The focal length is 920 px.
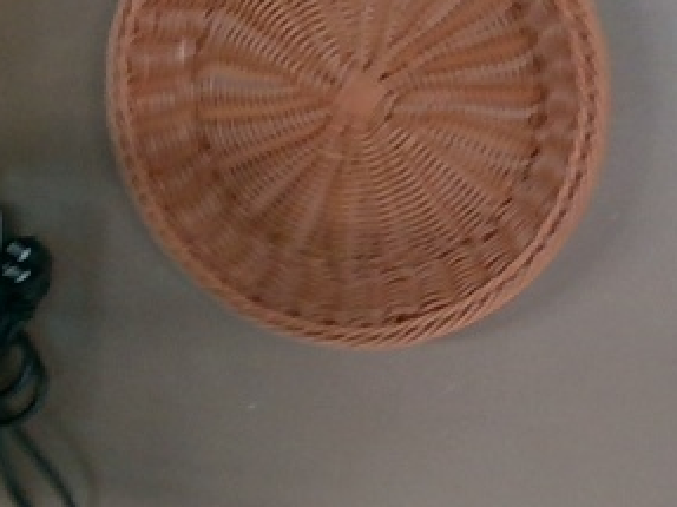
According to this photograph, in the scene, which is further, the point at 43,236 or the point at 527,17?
the point at 43,236

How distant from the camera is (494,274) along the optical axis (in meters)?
0.533

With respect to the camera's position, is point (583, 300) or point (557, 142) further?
point (583, 300)

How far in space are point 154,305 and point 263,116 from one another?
0.158 metres

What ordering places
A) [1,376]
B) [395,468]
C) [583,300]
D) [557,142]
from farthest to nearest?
[1,376] > [395,468] > [583,300] > [557,142]

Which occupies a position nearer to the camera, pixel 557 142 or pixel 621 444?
pixel 557 142

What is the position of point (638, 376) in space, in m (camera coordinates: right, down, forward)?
(0.194, 0.080, 0.577)

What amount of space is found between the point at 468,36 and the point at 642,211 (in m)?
0.152

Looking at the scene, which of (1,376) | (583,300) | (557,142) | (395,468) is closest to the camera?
(557,142)

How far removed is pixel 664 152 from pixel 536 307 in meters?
0.127

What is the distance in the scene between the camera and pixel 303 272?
589 millimetres

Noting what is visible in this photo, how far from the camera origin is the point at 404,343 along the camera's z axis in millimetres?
554

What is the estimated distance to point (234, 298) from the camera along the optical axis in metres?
0.578

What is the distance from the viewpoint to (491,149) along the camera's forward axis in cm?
54.8

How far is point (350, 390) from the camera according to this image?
2.054 ft

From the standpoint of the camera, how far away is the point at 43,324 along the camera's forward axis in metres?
0.669

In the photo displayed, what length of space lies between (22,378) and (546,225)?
38.7cm

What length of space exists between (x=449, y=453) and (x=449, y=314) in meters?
0.129

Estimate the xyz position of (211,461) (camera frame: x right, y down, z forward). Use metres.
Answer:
(-0.089, 0.147, 0.664)

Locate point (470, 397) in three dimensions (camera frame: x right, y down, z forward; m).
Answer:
(0.089, 0.096, 0.607)

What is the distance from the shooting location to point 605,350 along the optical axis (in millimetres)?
578

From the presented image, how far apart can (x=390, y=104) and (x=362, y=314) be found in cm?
13.1

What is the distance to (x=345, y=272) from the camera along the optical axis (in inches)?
23.03
